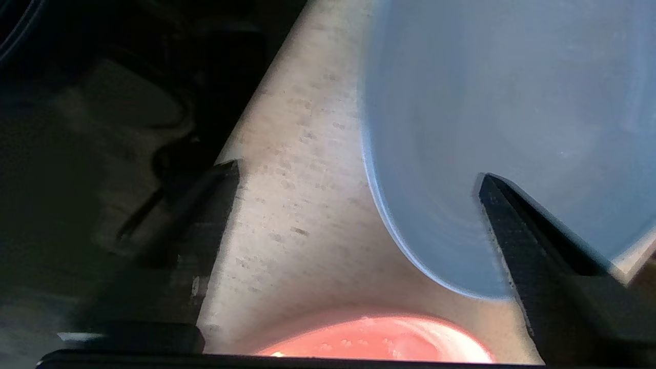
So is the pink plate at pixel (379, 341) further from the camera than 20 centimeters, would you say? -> No.
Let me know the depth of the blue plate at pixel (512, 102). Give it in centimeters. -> Approx. 14.6 centimeters.
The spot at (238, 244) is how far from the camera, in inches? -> Approx. 5.1 inches.
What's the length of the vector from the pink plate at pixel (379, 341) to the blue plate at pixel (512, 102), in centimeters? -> Approx. 12.9 centimeters.
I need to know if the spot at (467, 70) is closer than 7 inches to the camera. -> Yes.
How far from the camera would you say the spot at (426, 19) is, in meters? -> Approx. 0.119 meters.
